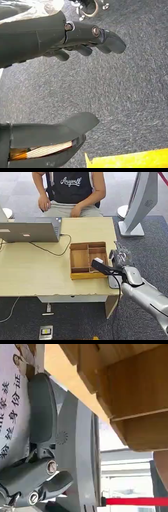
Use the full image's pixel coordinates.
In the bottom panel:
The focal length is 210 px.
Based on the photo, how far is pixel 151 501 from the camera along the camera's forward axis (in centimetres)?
148.9

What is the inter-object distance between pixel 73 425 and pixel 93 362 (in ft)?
4.004

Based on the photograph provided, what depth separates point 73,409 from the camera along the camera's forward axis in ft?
4.649

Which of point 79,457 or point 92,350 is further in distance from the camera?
point 79,457

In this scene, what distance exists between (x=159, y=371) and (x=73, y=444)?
1.173 metres

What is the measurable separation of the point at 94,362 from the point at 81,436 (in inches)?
48.70

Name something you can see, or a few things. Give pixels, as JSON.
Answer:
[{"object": "card", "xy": [12, 398]}]

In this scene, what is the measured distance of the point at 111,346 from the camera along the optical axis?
170mm

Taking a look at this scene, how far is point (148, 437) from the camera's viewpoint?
172mm

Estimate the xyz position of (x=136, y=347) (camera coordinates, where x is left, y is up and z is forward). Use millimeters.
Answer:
(-39, 61, 170)

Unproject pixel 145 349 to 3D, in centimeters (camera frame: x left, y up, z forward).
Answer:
(-4.6, 6.0, 17.1)

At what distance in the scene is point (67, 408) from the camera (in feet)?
4.751

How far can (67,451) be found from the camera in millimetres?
1325

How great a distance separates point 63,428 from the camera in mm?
1406

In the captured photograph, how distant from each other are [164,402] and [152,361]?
0.119ft

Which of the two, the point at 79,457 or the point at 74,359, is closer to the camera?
the point at 74,359

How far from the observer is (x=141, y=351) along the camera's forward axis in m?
0.173
